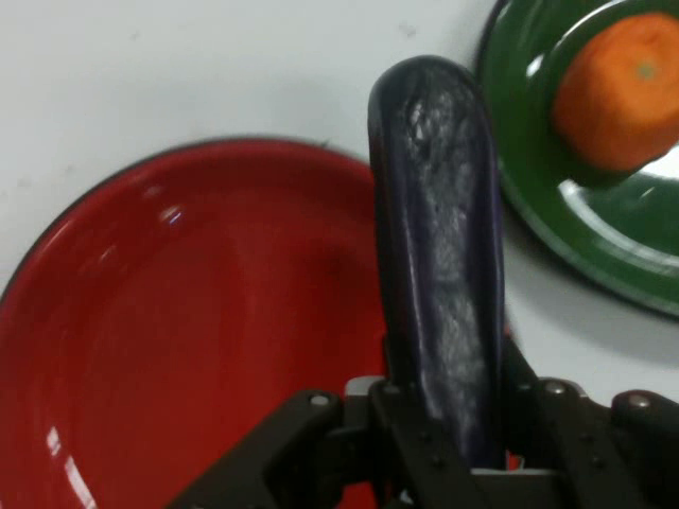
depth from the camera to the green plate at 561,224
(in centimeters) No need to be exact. 30 centimeters
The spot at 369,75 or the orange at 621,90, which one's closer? The orange at 621,90
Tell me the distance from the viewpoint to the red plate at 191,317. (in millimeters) 319 millimeters
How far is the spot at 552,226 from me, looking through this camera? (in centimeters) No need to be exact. 29 centimeters
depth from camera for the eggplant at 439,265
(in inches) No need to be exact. 6 inches
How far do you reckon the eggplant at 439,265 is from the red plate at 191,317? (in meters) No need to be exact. 0.19 meters
